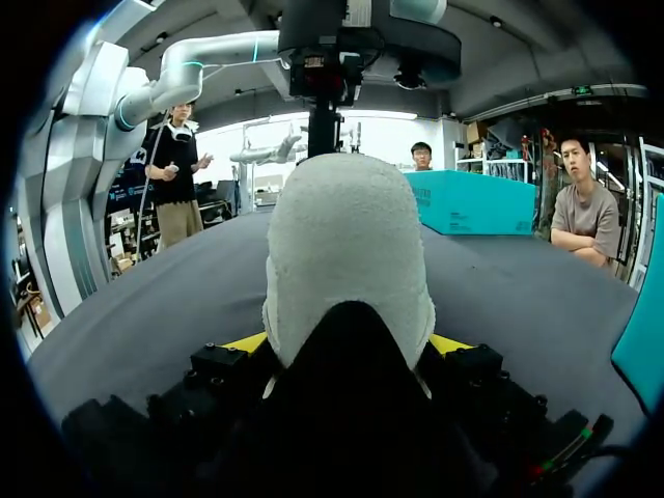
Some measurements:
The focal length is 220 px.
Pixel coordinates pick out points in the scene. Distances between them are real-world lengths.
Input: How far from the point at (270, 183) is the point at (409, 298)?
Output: 190.4 inches
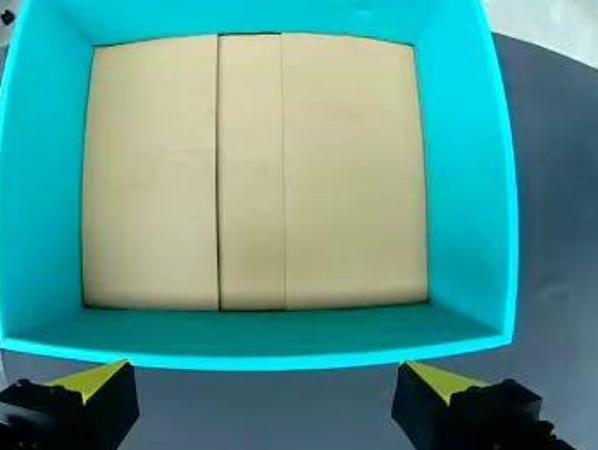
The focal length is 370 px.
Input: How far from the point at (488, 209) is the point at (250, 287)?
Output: 8.7 inches
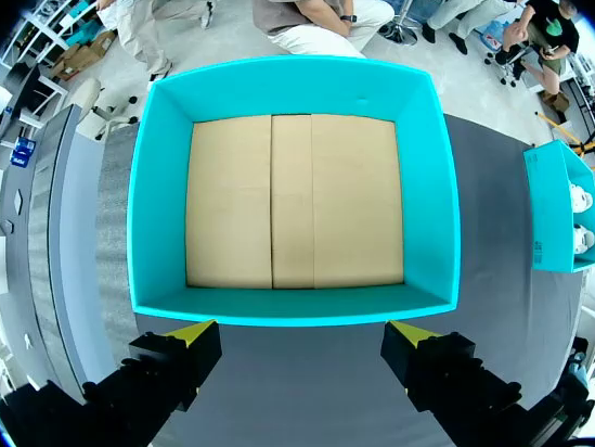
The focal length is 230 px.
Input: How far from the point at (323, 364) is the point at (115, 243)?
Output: 18.1 inches
